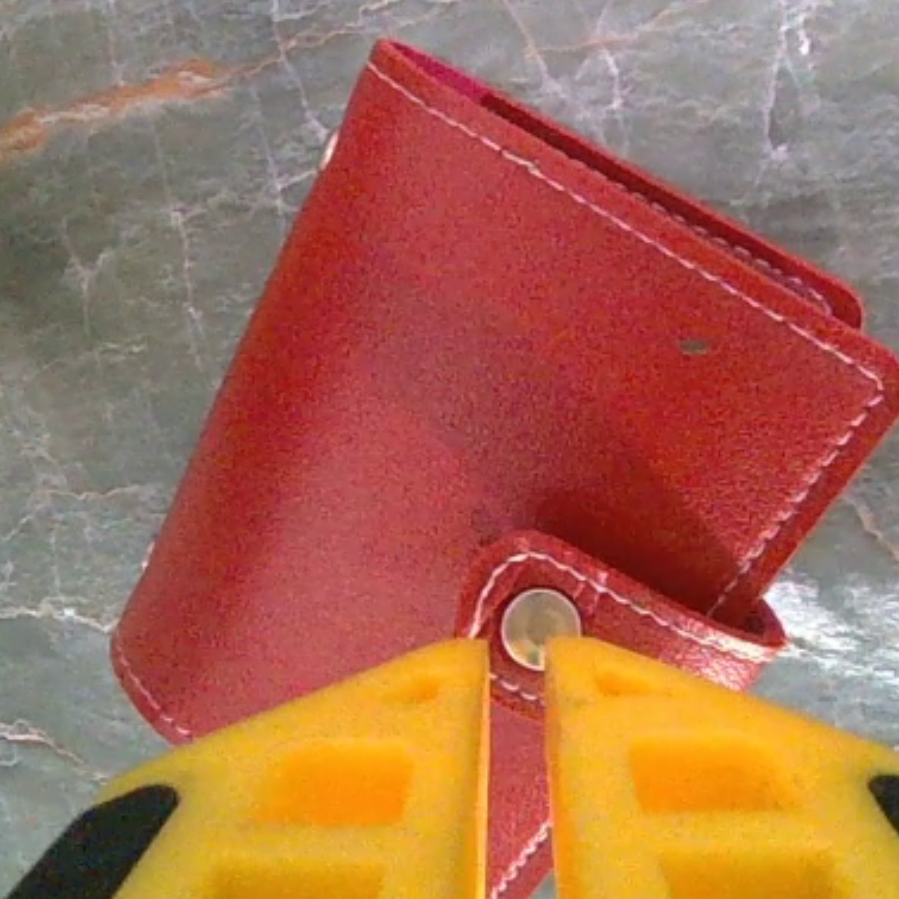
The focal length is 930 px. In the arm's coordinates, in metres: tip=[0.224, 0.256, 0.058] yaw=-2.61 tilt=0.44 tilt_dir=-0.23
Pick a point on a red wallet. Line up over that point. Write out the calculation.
Red wallet: pixel (519, 372)
Where the gripper would land: (528, 656)
Gap right in the image ~ -0.004 m
Gap up in the image ~ 0.028 m
Image right, in the arm's axes = (cos(yaw), sin(yaw)) = (cos(-2.61), sin(-2.61)) = (-0.862, -0.507)
Image up, in the arm's axes = (-sin(yaw), cos(yaw)) = (0.507, -0.862)
Move = gap right * image right + gap up * image up = -0.004 * (-0.862, -0.507) + 0.028 * (0.507, -0.862) = (0.018, -0.022) m
Goal = tip + move = (0.224, 0.256) + (0.018, -0.022) = (0.242, 0.234) m
Length of the move = sqrt(0.018**2 + (-0.022)**2) = 0.028 m
Already lined up (within 0.02 m)? 0.028 >= 0.02, so no
